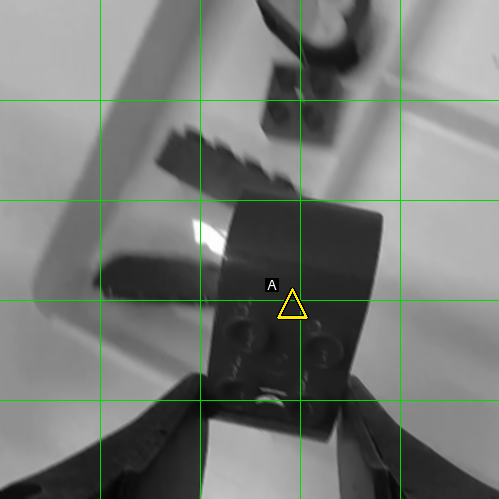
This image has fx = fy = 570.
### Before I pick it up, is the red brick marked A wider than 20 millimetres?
Yes.

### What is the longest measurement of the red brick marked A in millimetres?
It measures roughly 55 millimetres.

